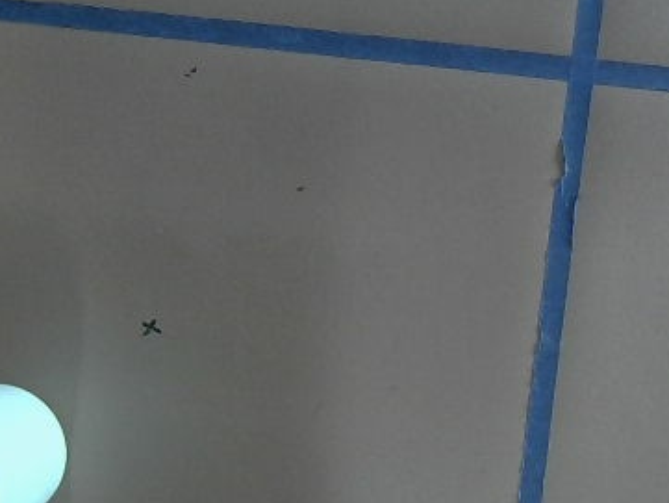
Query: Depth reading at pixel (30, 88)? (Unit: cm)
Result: 36.9
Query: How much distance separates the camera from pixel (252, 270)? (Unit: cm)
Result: 36.0
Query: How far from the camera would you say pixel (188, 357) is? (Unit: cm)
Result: 36.2
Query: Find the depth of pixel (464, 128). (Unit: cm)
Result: 35.3
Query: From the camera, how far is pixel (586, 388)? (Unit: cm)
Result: 34.8
